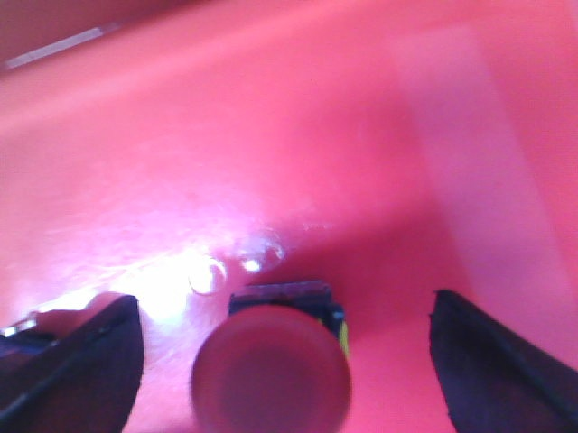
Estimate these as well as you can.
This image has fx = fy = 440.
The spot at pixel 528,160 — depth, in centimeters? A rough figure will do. around 18 cm
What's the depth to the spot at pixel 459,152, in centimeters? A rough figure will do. around 18 cm
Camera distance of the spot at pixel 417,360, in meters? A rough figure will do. around 0.18 m
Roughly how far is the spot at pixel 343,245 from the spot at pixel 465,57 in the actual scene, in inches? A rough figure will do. around 4 in
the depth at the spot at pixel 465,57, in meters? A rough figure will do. around 0.18 m
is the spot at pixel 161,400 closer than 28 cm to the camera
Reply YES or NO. YES
